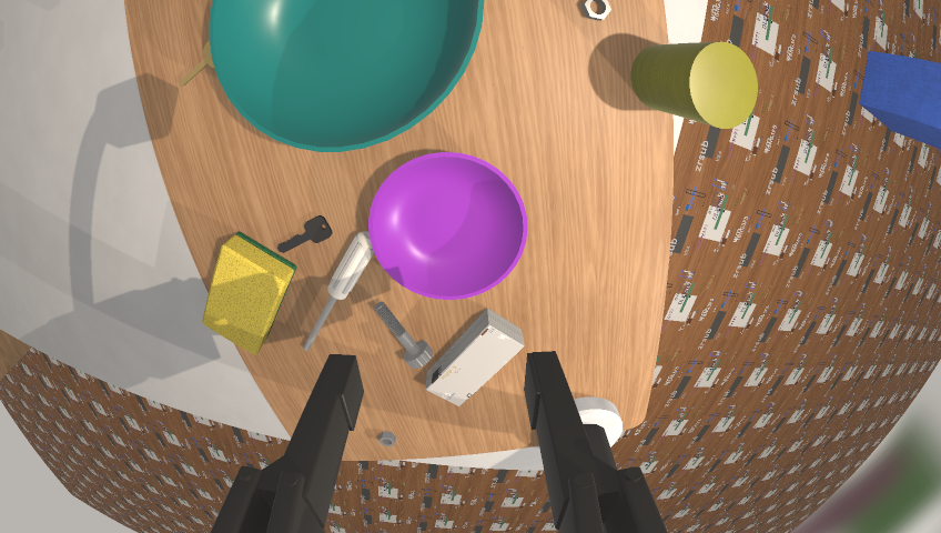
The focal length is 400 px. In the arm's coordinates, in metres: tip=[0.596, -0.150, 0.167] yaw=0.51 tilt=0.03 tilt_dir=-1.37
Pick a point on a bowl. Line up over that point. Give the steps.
Bowl: pixel (447, 225)
Going straight down, the gripper lands at: (451, 232)
Offset right in the image: about -0.003 m
Offset up in the image: about 0.005 m
Image right, in the arm's axes = (cos(yaw), sin(yaw)) = (cos(0.51), sin(0.51)) = (0.873, 0.488)
Image up, in the arm's axes = (-sin(yaw), cos(yaw)) = (-0.488, 0.873)
Move = offset right * image right + offset up * image up = -0.003 * (0.873, 0.488) + 0.005 * (-0.488, 0.873) = (-0.005, 0.003) m
Goal = tip + move = (0.596, -0.150) + (-0.005, 0.003) = (0.591, -0.147) m
Distance to move = sqrt((-0.005)^2 + 0.003^2) = 0.006 m
Lined up before moving (within 0.02 m)? 0.006 < 0.02, so yes
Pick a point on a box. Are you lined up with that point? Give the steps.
Box: pixel (474, 358)
Going straight down, the gripper lands at: (451, 232)
Offset right in the image: about 0.015 m
Offset up in the image: about -0.100 m
Image right, in the arm's axes = (cos(yaw), sin(yaw)) = (cos(0.51), sin(0.51)) = (0.873, 0.488)
Image up, in the arm's axes = (-sin(yaw), cos(yaw)) = (-0.488, 0.873)
Move = offset right * image right + offset up * image up = 0.015 * (0.873, 0.488) + (-0.100) * (-0.488, 0.873) = (0.062, -0.080) m
Goal = tip + move = (0.596, -0.150) + (0.062, -0.080) = (0.658, -0.230) m
Distance to move = sqrt(0.062^2 + (-0.080)^2) = 0.101 m
Lined up (within 0.02 m)? 0.101 >= 0.02, so no
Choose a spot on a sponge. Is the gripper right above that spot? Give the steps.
Sponge: pixel (246, 292)
Going straight down, the gripper lands at: (451, 232)
Offset right in the image: about -0.163 m
Offset up in the image: about -0.035 m
Image right, in the arm's axes = (cos(yaw), sin(yaw)) = (cos(0.51), sin(0.51)) = (0.873, 0.488)
Image up, in the arm's axes = (-sin(yaw), cos(yaw)) = (-0.488, 0.873)
Move = offset right * image right + offset up * image up = -0.163 * (0.873, 0.488) + (-0.035) * (-0.488, 0.873) = (-0.125, -0.110) m
Goal = tip + move = (0.596, -0.150) + (-0.125, -0.110) = (0.471, -0.260) m
Distance to move = sqrt((-0.125)^2 + (-0.110)^2) = 0.167 m
Lined up (within 0.02 m)? 0.167 >= 0.02, so no
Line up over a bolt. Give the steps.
Bolt: pixel (414, 350)
Going straight down, the gripper lands at: (451, 232)
Offset right in the image: about -0.034 m
Offset up in the image: about -0.098 m
Image right, in the arm's axes = (cos(yaw), sin(yaw)) = (cos(0.51), sin(0.51)) = (0.873, 0.488)
Image up, in the arm's axes = (-sin(yaw), cos(yaw)) = (-0.488, 0.873)
Move = offset right * image right + offset up * image up = -0.034 * (0.873, 0.488) + (-0.098) * (-0.488, 0.873) = (0.018, -0.102) m
Goal = tip + move = (0.596, -0.150) + (0.018, -0.102) = (0.614, -0.252) m
Distance to move = sqrt(0.018^2 + (-0.102)^2) = 0.104 m
Lined up before moving (within 0.02 m)? 0.104 >= 0.02, so no
